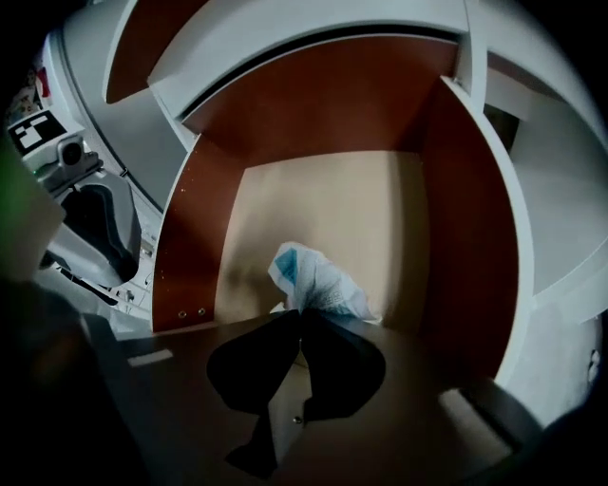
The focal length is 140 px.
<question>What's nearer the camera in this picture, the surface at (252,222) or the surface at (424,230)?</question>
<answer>surface at (424,230)</answer>
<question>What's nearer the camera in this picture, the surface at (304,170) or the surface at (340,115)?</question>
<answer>surface at (340,115)</answer>
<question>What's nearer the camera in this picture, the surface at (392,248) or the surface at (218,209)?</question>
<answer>surface at (392,248)</answer>
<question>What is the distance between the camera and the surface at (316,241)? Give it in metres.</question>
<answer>0.167</answer>
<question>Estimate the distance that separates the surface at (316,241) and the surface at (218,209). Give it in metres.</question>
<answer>0.163</answer>
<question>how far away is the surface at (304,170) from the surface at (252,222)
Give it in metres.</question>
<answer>0.108</answer>
